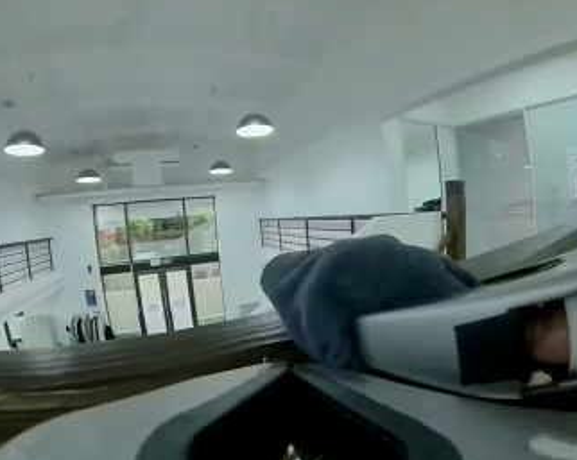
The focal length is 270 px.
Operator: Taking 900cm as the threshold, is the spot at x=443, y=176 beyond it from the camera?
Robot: No.
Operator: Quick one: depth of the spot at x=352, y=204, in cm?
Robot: Approx. 416.2cm.
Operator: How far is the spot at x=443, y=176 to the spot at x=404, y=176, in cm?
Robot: Approx. 110.5cm.
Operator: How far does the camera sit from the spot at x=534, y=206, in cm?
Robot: Approx. 300.6cm.
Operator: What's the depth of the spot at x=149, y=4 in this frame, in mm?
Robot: Approx. 2323mm.
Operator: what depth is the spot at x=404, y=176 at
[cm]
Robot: Approx. 341.6cm.
